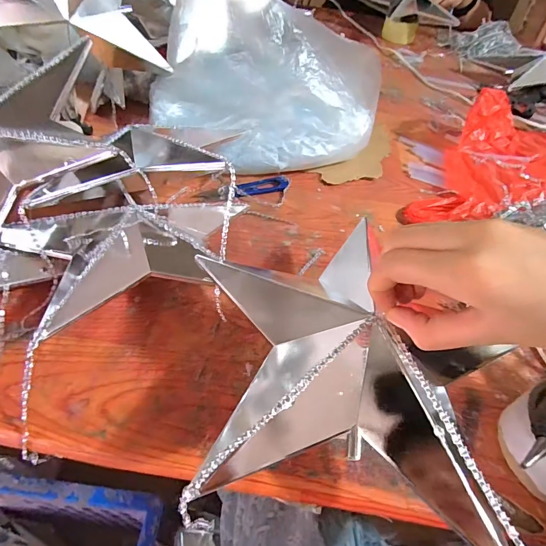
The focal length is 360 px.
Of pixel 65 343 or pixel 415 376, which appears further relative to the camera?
pixel 65 343

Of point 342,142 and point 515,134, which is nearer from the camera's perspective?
point 342,142

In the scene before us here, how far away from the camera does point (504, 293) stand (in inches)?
5.92

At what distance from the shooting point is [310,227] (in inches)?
17.18

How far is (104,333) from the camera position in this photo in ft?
1.057

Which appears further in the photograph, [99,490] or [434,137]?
[434,137]

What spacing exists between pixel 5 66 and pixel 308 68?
0.368m

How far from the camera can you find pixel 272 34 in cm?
41.4

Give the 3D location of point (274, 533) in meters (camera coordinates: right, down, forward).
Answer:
(0.002, 0.255, 0.356)

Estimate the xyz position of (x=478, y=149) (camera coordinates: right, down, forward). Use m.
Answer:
(0.325, -0.195, 0.577)

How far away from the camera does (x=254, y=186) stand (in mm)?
469

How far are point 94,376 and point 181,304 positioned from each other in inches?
3.70

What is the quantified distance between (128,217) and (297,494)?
10.29 inches

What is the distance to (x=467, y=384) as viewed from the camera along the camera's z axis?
1.026 feet

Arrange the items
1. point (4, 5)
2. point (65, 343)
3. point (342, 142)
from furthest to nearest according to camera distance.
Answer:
point (4, 5), point (342, 142), point (65, 343)

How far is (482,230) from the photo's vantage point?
0.522ft

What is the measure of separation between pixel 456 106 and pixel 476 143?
18.5 centimetres

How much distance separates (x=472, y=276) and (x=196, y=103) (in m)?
0.427

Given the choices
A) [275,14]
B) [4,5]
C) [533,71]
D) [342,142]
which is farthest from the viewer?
[533,71]

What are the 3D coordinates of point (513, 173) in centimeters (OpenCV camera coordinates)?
(33.9, -14.1, 51.5)

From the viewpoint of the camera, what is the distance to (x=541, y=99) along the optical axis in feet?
2.591

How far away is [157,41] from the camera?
1.684ft

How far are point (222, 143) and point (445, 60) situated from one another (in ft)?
2.477
